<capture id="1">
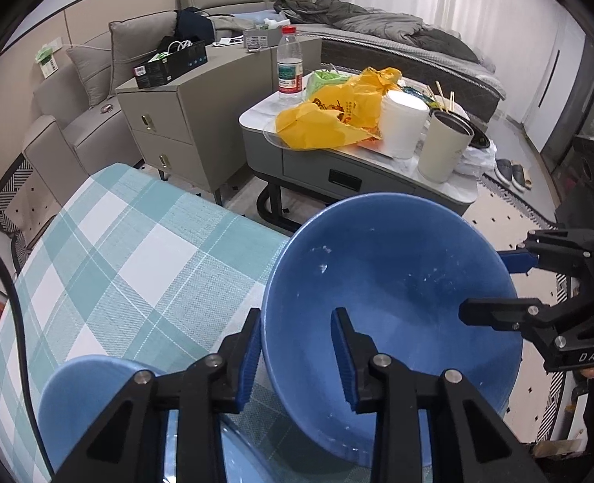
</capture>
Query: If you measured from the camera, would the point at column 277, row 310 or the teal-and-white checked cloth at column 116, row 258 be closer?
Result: point at column 277, row 310
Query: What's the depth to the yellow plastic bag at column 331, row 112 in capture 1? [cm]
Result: 34.6
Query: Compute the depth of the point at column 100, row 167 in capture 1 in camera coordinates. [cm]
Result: 76.7
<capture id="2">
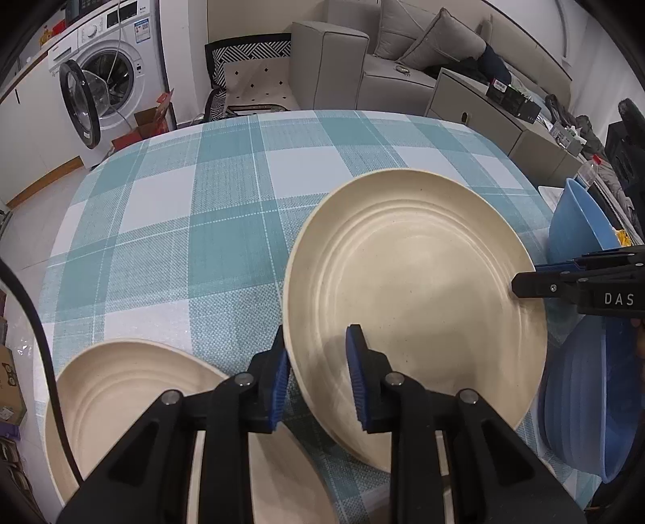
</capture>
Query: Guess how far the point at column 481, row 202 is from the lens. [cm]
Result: 16.4
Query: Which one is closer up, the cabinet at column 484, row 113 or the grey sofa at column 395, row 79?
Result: cabinet
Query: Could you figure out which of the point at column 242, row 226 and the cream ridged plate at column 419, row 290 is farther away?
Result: point at column 242, row 226
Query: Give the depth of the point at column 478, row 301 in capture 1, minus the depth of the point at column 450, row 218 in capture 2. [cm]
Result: -6.3
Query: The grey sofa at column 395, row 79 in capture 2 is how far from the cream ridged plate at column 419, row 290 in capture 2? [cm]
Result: 104.5
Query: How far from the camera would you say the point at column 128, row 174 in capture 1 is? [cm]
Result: 30.9
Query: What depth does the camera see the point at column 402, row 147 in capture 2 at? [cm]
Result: 26.9
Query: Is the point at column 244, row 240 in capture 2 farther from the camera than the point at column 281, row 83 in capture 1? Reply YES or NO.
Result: NO
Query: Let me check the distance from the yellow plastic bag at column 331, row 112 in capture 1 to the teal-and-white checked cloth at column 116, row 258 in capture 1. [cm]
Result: 37.0
